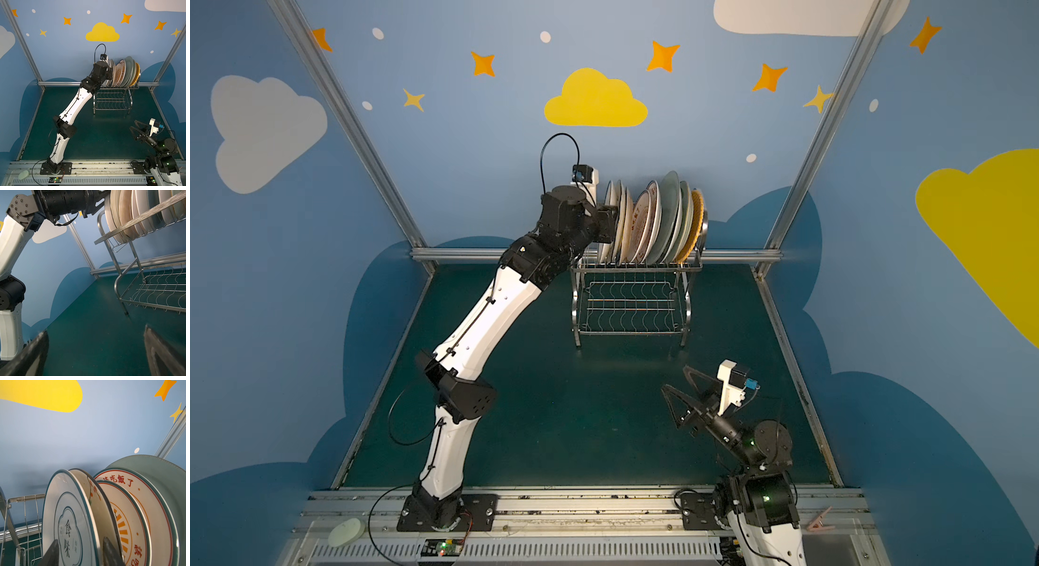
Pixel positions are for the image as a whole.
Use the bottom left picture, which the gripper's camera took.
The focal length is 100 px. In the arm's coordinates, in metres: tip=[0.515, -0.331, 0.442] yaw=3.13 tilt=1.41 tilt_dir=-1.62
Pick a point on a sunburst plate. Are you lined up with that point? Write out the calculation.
Sunburst plate: pixel (123, 525)
Where the gripper would land, going straight down: (79, 543)
Error right in the image ≈ 0.084 m
Error up in the image ≈ 0.054 m
Image right, in the arm's axes = (cos(yaw), sin(yaw)) = (cos(3.13), sin(3.13)) = (-1.000, 0.012)
Image up, in the arm's axes = (-sin(yaw), cos(yaw)) = (-0.012, -1.000)
Move = error right × image right + error up × image up = 0.084 × (-1.000, 0.012) + 0.054 × (-0.012, -1.000) = (-0.085, -0.053) m
Target = tip + move = (0.515, -0.331) + (-0.085, -0.053) = (0.430, -0.384) m
Length of the move = √((-0.085)² + (-0.053)²) = 0.100 m
Lined up (within 0.02 m)? 0.100 ≥ 0.02, so no
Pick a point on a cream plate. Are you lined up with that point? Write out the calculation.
Cream plate: pixel (94, 489)
Where the gripper would land, going straight down: (79, 543)
Error right in the image ≈ 0.010 m
Error up in the image ≈ 0.038 m
Image right, in the arm's axes = (cos(yaw), sin(yaw)) = (cos(3.13), sin(3.13)) = (-1.000, 0.012)
Image up, in the arm's axes = (-sin(yaw), cos(yaw)) = (-0.012, -1.000)
Move = error right × image right + error up × image up = 0.010 × (-1.000, 0.012) + 0.038 × (-0.012, -1.000) = (-0.010, -0.038) m
Target = tip + move = (0.515, -0.331) + (-0.010, -0.038) = (0.505, -0.369) m
Length of the move = √((-0.010)² + (-0.038)²) = 0.039 m
Lined up (within 0.02 m)? 0.039 ≥ 0.02, so no
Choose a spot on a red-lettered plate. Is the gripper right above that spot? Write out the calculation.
Red-lettered plate: pixel (151, 500)
Where the gripper would land, going straight down: (79, 543)
Error right in the image ≈ 0.099 m
Error up in the image ≈ 0.057 m
Image right, in the arm's axes = (cos(yaw), sin(yaw)) = (cos(3.13), sin(3.13)) = (-1.000, 0.012)
Image up, in the arm's axes = (-sin(yaw), cos(yaw)) = (-0.012, -1.000)
Move = error right × image right + error up × image up = 0.099 × (-1.000, 0.012) + 0.057 × (-0.012, -1.000) = (-0.100, -0.056) m
Target = tip + move = (0.515, -0.331) + (-0.100, -0.056) = (0.415, -0.387) m
Length of the move = √((-0.100)² + (-0.056)²) = 0.115 m
Lined up (within 0.02 m)? 0.115 ≥ 0.02, so no
